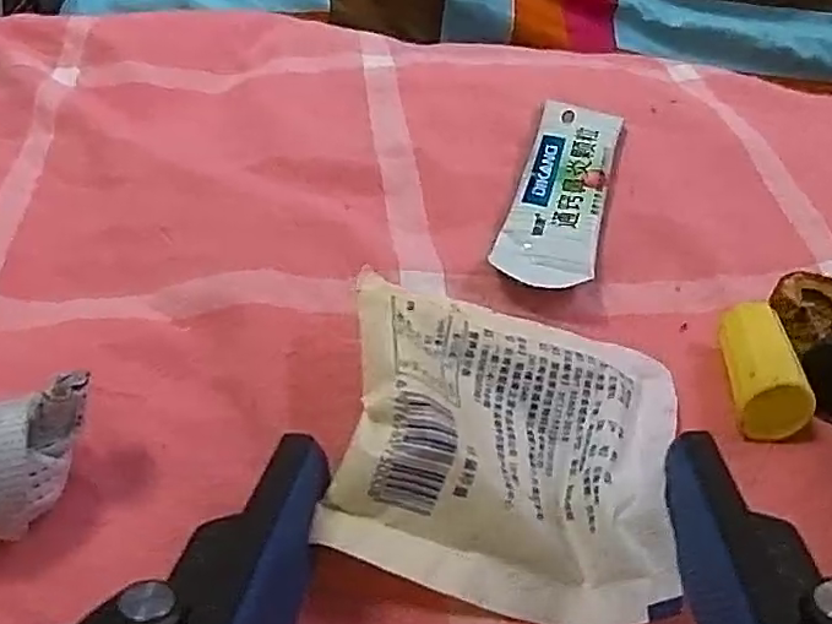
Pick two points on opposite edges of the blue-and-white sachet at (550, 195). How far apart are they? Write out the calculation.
Real span ≈ 2.2 cm
Endpoints: (516, 187), (604, 209)
Span in pixels = √((604 − 516)² + (209 − 187)²) = 91 px
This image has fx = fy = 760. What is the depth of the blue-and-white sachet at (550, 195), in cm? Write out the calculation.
Depth = focal length × real span / span in pixels = 760 × 2.2 / 91 = 18.4 cm
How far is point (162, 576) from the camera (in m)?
0.11
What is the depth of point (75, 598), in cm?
10.0
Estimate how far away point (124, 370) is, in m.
0.13
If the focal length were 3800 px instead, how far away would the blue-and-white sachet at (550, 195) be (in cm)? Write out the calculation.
Depth = focal length × real span / span in pixels = 3800 × 2.2 / 91 = 91.9 cm
